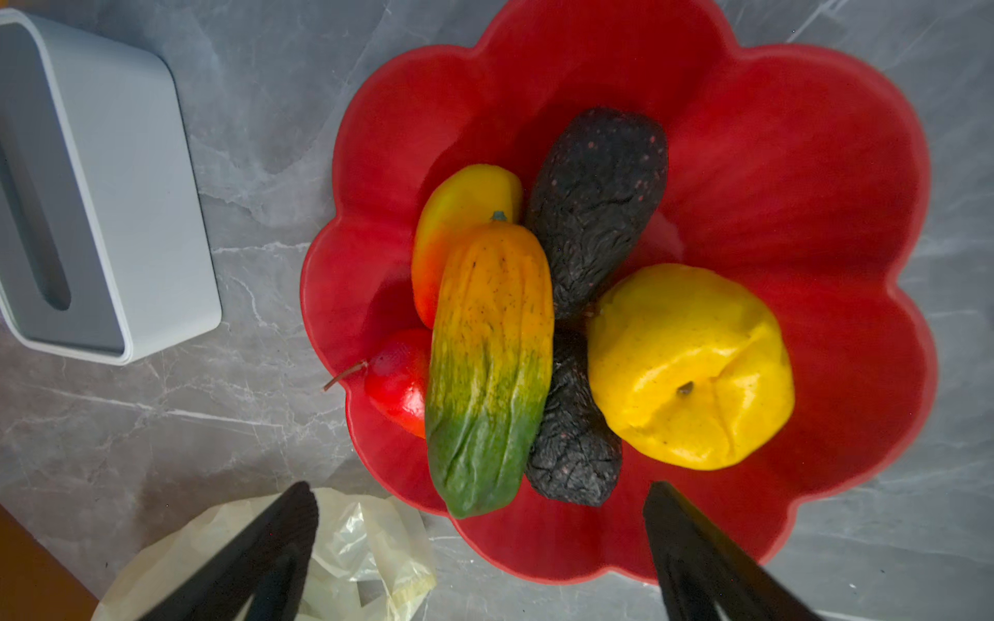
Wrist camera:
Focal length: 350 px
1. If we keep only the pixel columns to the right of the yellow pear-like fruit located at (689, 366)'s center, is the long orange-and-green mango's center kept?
no
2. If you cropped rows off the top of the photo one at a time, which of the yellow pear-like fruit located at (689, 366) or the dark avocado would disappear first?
the dark avocado
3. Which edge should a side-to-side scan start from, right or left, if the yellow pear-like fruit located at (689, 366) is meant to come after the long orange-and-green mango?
left
